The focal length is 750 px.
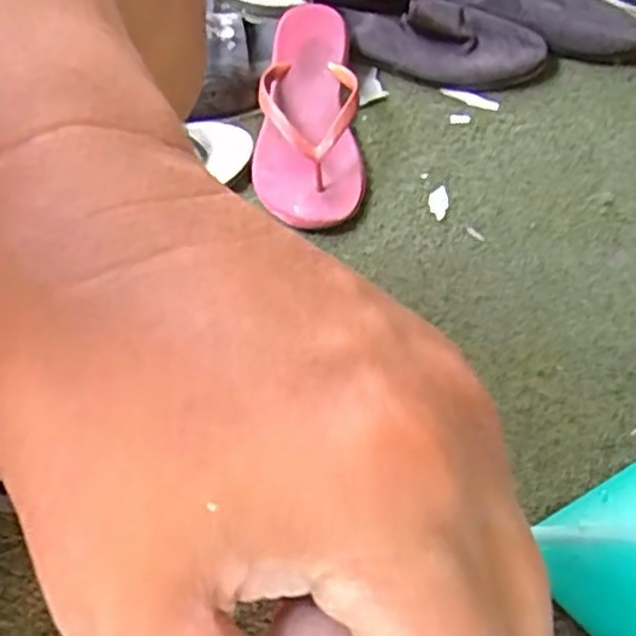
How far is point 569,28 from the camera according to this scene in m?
0.727

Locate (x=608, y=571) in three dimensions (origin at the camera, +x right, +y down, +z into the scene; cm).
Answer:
(16.4, 14.3, 40.7)

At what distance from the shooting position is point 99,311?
4.57 inches

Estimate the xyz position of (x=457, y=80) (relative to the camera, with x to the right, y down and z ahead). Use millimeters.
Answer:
(137, -234, 728)

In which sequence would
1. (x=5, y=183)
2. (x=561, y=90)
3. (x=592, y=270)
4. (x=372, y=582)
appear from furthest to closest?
1. (x=561, y=90)
2. (x=592, y=270)
3. (x=5, y=183)
4. (x=372, y=582)

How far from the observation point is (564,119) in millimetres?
680

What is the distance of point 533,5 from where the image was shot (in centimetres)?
73.9

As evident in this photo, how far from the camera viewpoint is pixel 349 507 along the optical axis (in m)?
0.102

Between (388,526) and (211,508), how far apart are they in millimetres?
26

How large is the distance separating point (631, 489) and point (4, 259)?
1.326ft

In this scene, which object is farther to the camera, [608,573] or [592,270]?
[592,270]

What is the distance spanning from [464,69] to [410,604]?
701mm

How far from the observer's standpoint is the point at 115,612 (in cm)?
11.8

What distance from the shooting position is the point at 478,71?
725 mm

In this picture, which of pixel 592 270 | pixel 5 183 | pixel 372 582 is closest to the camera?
pixel 372 582

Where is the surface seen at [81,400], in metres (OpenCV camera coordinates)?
(-0.035, 0.012, 0.115)

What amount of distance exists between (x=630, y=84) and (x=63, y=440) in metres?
0.721

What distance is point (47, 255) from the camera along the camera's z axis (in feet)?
0.399

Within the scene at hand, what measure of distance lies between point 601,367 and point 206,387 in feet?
1.573

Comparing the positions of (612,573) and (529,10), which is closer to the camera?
(612,573)

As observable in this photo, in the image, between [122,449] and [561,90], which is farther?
[561,90]

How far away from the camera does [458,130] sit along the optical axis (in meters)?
0.691
